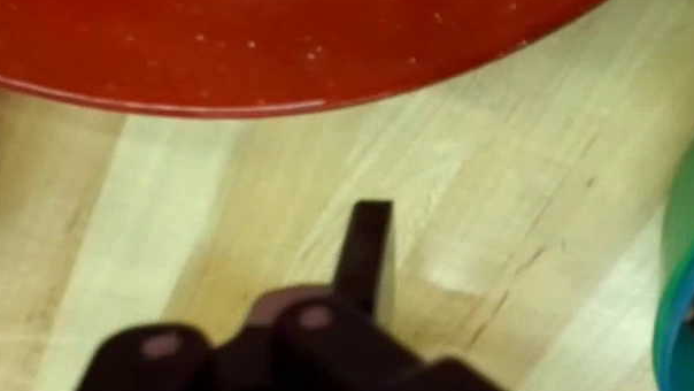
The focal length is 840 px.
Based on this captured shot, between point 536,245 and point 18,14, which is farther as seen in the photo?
point 536,245

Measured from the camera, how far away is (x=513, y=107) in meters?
0.20

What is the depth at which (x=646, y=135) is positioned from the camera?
0.20 meters

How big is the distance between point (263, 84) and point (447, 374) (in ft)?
0.32

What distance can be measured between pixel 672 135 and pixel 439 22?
74mm

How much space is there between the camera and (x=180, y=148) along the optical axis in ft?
0.72

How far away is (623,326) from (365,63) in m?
0.12

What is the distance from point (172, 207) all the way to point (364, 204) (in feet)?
0.30

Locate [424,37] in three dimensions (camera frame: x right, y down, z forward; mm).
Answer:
(16, -32, 170)

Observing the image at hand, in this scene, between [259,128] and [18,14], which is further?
[259,128]

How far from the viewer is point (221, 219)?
0.23 metres

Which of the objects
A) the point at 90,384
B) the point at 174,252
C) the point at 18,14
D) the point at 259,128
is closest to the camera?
the point at 90,384

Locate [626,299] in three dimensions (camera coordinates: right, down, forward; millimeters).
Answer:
(79, 30, 231)

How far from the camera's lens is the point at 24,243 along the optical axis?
0.789 ft

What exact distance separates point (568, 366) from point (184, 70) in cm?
14.2

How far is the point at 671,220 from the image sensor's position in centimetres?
19.7

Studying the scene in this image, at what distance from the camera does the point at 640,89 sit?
19.6 centimetres

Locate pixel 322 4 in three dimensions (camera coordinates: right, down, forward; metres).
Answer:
(-0.005, -0.039, 0.172)

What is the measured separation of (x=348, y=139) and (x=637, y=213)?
0.257ft

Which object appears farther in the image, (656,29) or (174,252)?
(174,252)

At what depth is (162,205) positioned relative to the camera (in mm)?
230

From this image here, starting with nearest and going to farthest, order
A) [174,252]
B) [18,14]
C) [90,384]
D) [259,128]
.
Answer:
1. [90,384]
2. [18,14]
3. [259,128]
4. [174,252]

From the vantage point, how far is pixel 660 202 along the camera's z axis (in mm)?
213
